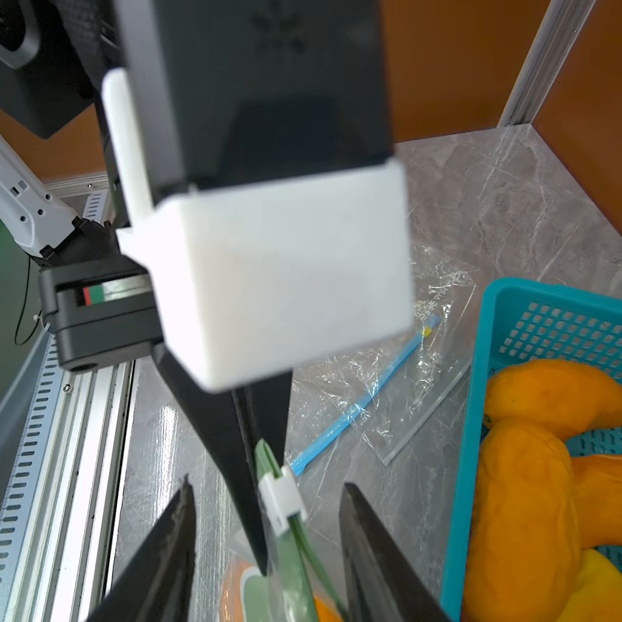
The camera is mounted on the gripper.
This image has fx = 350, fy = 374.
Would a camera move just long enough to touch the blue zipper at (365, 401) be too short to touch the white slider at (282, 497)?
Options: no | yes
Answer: no
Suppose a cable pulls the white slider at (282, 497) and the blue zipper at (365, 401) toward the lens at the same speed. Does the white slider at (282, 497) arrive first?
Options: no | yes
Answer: yes
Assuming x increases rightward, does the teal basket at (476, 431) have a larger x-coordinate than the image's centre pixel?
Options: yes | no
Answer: yes
